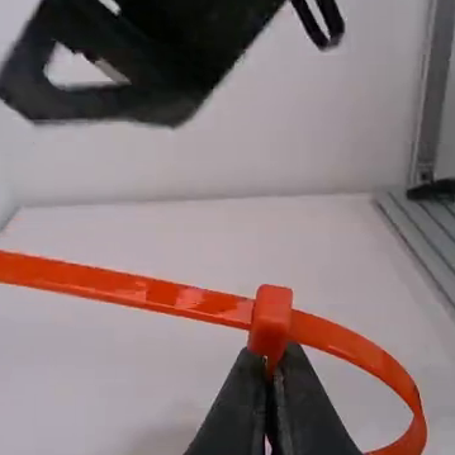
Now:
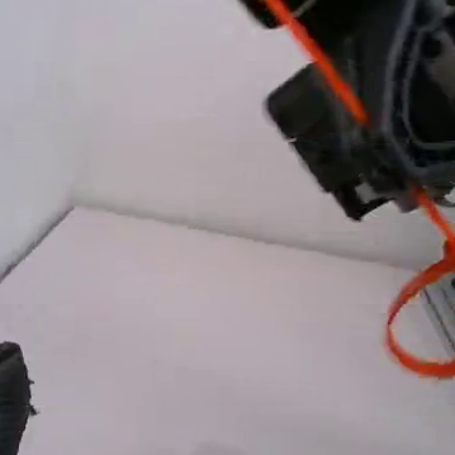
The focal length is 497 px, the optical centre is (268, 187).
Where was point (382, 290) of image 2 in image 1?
[338, 218]
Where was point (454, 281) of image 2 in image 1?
[408, 194]
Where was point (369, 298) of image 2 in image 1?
[326, 228]
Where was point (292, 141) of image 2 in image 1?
moved
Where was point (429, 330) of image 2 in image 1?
[389, 244]
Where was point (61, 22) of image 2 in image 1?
out of view
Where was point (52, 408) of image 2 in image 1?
[16, 414]
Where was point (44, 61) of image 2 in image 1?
out of view
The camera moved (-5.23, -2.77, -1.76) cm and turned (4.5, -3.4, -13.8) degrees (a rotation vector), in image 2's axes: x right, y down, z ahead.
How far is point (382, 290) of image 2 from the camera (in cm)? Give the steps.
Same point in image 1: (338, 218)
Lens distortion: small
Corrected for the turn = (338, 218) rotated by (-4.5, 3.4, 13.8) degrees = (355, 277)
Disparity in x = 355 - 382 = -27 px
Pixels from centre = 355 - 268 = 87 px
Depth = (focal length * move right - pixels from centre * move ahead) / disparity = (497 * (-5.23) - 87 * (-1.76)) / (-27) = (-2599.31 - (-153.12)) / (-27) = -2446.19 / (-27) = 90.6 cm
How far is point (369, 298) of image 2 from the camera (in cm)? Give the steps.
Same point in image 1: (326, 228)
Lens distortion: small
Corrected for the turn = (326, 228) rotated by (-4.5, 3.4, 13.8) degrees = (340, 284)
Disparity in x = 340 - 369 = -29 px
Pixels from centre = 340 - 268 = 72 px
Depth = (focal length * move right - pixels from centre * move ahead) / disparity = (497 * (-5.23) - 72 * (-1.76)) / (-29) = (-2599.31 - (-126.72)) / (-29) = -2472.59 / (-29) = 85.3 cm
